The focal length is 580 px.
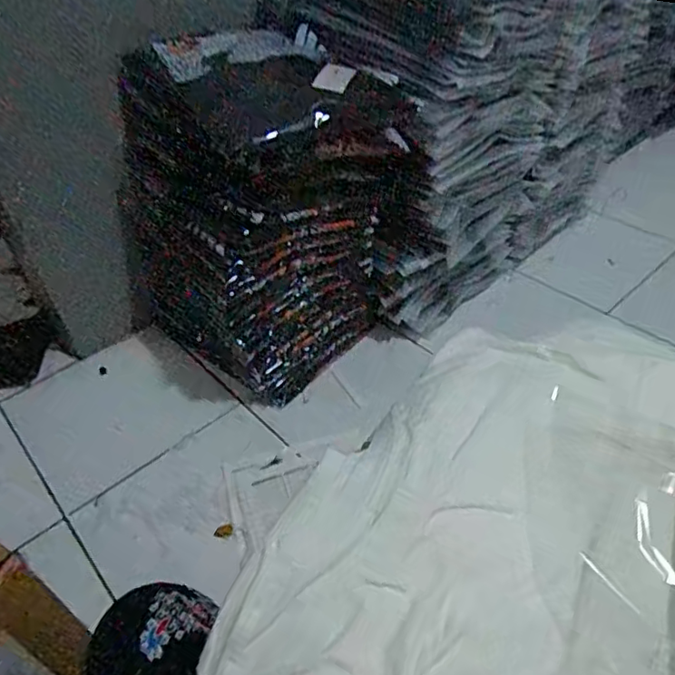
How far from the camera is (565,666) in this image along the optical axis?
363 mm

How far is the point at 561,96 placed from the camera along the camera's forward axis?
0.956m

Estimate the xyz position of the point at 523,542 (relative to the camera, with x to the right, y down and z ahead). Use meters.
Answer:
(0.133, 0.147, 0.411)

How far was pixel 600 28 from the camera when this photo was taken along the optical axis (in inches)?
36.57

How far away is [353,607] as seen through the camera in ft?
1.265

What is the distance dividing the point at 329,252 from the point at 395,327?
214mm

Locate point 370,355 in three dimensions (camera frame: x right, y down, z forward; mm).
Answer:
(58, 31, 1007)

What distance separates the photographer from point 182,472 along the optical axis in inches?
33.02

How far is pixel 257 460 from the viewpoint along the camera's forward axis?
2.788ft

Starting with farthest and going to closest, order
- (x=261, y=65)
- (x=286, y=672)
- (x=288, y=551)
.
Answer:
(x=261, y=65)
(x=288, y=551)
(x=286, y=672)

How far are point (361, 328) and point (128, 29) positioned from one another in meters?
0.548

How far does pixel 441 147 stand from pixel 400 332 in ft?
1.079

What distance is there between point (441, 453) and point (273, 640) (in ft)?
0.587

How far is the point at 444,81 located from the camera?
2.546ft

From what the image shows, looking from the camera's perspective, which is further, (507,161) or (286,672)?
(507,161)

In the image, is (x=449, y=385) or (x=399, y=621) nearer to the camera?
(x=399, y=621)

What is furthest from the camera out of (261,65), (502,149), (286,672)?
(502,149)

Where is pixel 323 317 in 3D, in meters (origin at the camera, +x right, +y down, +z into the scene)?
(-0.022, -0.031, 0.920)

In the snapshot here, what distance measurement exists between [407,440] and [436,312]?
59.5cm

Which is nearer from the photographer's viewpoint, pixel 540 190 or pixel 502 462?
pixel 502 462

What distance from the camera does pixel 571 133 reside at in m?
1.028

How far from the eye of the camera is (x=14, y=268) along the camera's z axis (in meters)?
0.968

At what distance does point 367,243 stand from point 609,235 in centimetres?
62.5
